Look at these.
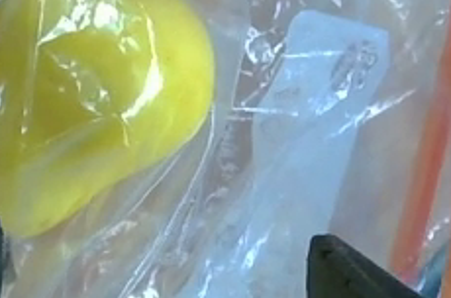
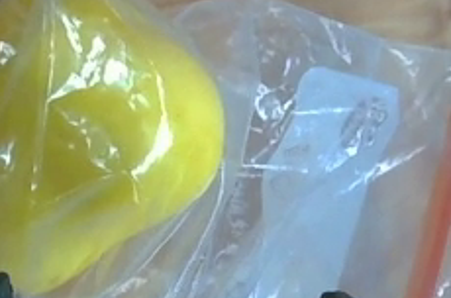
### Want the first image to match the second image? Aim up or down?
up

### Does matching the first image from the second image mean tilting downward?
yes

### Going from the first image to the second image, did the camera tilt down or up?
up

